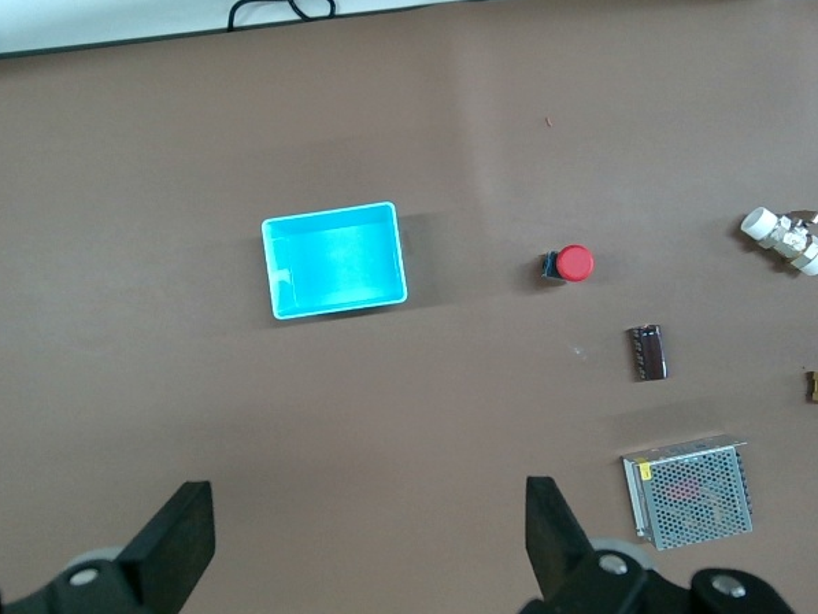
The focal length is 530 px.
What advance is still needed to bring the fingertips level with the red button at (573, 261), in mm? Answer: Roughly 395mm.
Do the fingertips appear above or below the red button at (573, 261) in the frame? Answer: In the frame, the fingertips are below the red button at (573, 261).
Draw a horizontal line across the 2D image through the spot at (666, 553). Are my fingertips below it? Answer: No.
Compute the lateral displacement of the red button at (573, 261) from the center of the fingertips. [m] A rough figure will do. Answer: Approximately 0.18m to the right.
